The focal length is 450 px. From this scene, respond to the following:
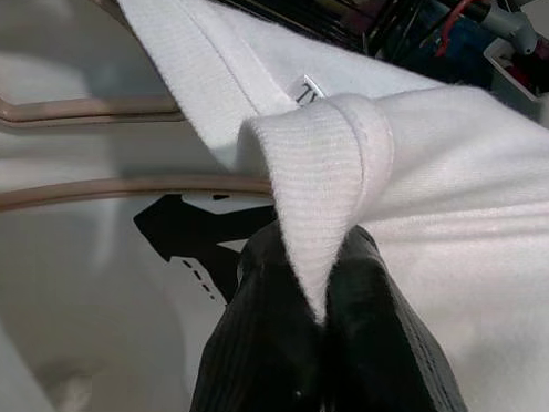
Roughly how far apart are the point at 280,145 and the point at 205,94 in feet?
0.12

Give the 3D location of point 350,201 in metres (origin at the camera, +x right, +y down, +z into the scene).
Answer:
(0.013, -0.001, 0.077)

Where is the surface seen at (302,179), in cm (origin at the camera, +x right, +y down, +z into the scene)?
(0.4, -0.4, 7.1)

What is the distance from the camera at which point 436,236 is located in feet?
0.36

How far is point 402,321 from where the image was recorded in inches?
2.48

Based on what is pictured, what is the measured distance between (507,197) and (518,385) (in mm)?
45

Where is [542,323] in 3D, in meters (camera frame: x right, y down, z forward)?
(0.064, 0.028, 0.108)

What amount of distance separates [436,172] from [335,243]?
0.05 meters

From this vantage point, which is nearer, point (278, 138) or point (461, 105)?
point (278, 138)

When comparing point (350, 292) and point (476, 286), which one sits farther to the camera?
point (476, 286)

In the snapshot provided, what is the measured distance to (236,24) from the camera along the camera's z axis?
10.5cm

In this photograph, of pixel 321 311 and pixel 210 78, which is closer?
pixel 321 311

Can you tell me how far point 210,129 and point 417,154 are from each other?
0.163 ft

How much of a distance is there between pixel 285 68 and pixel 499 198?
0.201 feet

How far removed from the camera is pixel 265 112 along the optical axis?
9.8 cm

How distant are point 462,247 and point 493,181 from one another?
0.02m

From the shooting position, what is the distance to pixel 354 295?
2.61 inches

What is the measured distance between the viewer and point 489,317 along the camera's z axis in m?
0.11

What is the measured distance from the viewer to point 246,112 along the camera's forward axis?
98 mm

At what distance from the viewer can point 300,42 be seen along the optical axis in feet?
0.38

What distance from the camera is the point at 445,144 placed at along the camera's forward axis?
0.347 ft
